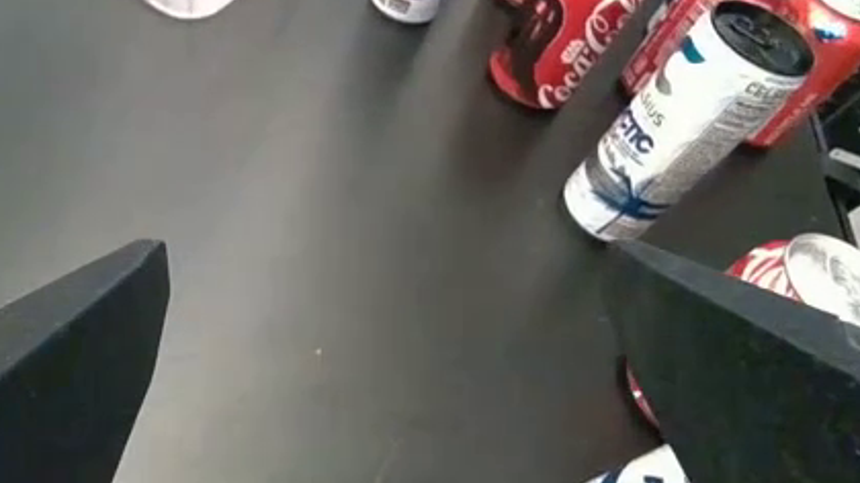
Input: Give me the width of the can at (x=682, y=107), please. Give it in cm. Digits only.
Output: 5.7
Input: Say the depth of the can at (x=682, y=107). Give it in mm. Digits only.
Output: 346
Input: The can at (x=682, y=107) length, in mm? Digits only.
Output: 162
